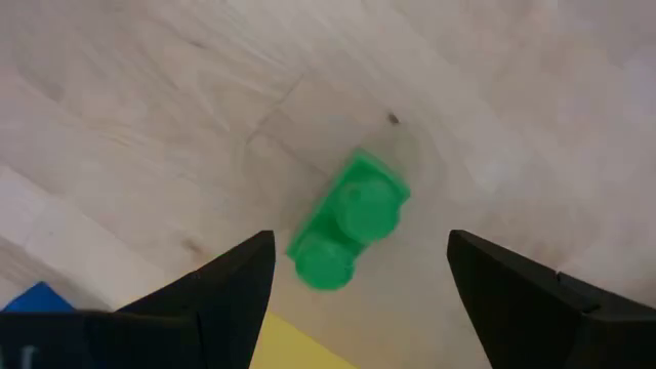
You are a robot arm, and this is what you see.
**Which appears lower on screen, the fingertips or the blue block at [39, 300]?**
In the frame, the blue block at [39, 300] appears lower than the fingertips.

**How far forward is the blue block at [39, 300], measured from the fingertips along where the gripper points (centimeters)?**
6.3 cm from the fingertips.

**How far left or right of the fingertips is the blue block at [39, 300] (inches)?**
7.3 in to the left.

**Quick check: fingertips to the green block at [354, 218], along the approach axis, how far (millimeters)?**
34 mm in the pointing direction.

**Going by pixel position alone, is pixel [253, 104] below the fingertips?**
No.

